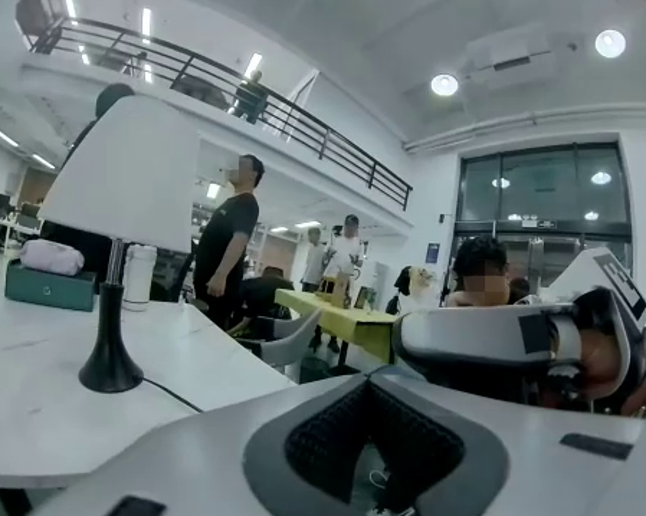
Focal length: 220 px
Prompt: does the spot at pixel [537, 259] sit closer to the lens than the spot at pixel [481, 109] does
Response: yes

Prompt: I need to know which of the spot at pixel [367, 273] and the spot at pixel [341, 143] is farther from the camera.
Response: spot at pixel [367, 273]

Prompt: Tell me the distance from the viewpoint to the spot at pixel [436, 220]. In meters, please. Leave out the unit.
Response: 4.32

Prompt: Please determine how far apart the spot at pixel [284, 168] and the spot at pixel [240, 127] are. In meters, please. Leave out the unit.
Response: 0.84

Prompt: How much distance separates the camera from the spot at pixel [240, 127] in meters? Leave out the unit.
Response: 2.75

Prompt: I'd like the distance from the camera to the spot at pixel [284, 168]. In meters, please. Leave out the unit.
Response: 3.22

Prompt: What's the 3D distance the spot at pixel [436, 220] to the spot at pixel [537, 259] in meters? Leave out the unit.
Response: 2.20

